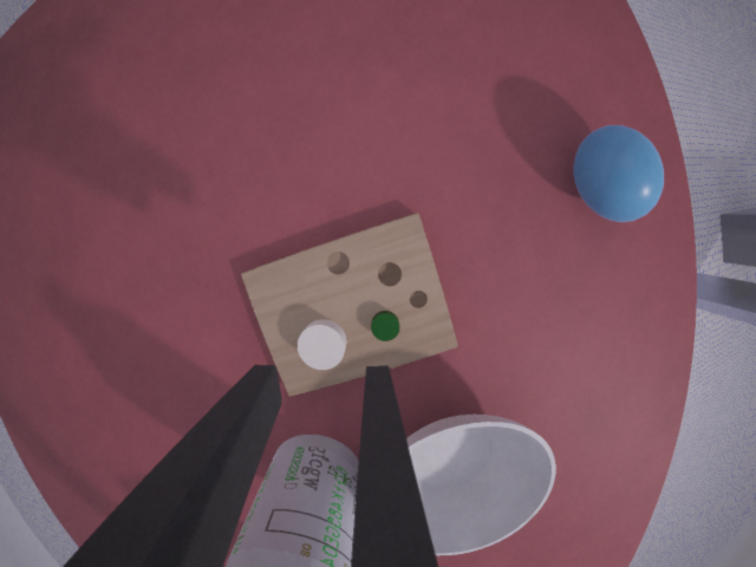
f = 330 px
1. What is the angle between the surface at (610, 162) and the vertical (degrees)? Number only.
39
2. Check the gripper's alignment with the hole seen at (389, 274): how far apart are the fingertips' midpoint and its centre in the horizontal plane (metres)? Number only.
0.04
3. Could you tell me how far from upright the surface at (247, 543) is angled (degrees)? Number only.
0
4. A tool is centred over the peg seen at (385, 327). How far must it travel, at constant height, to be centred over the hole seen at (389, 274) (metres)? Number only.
0.03
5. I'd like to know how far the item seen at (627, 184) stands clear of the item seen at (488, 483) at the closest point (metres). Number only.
0.13
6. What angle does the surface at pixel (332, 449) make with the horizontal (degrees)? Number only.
90
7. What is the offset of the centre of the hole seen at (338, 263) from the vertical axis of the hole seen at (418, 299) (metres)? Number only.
0.05
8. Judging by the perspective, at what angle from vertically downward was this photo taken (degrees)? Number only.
8
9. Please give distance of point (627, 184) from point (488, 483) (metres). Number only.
0.22
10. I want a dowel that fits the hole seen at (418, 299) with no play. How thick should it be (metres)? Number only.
0.01
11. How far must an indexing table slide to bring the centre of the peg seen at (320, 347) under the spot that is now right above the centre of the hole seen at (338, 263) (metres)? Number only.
0.05
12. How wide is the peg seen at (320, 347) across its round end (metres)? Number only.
0.03
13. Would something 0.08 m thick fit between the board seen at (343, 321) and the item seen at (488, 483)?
nope
